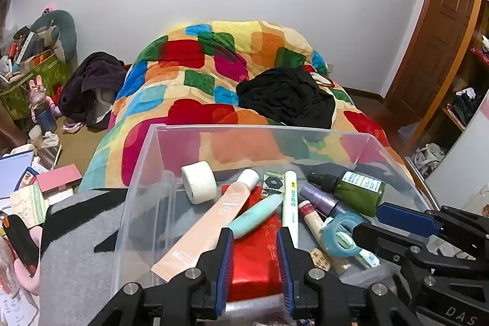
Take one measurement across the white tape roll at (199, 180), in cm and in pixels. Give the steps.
Physical size: about 3.7 cm
Edges: (193, 164), (205, 201)
Apparent size = sqrt((205 - 193)^2 + (201 - 164)^2) = 39 px
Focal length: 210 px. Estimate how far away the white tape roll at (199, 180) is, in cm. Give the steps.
Depth = focal length * physical size / apparent size = 210 * 3.7 / 39 = 19.9 cm
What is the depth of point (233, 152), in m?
0.213
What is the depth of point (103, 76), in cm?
54.3
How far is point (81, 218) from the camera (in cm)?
16.7
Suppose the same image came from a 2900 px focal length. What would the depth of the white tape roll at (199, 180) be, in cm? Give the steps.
Depth = focal length * physical size / apparent size = 2900 * 3.7 / 39 = 275.1 cm
